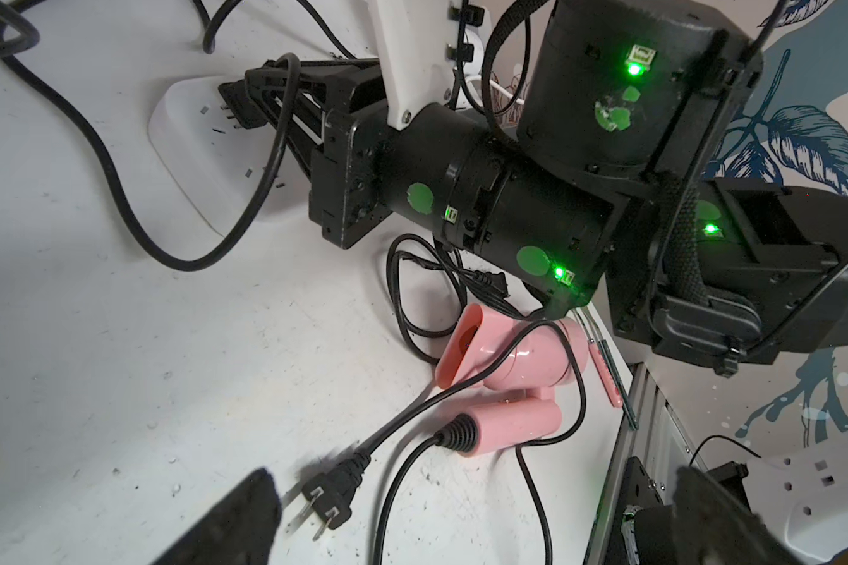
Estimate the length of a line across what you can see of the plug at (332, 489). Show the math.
True size: about 2.5 cm
Edge pixels: (323, 473), (349, 516)
Size in pixels = sqrt((349 - 323)^2 + (516 - 473)^2) = 50 px
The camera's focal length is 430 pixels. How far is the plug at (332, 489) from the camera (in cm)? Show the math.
Distance from the camera = focal length * true size / size in pixels = 430 * 2.5 / 50 = 21.5 cm
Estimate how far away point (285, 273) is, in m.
0.280
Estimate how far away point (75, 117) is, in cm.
22.1
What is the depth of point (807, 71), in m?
0.507
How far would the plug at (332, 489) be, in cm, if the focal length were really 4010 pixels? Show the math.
Distance from the camera = focal length * true size / size in pixels = 4010 * 2.5 / 50 = 200.5 cm
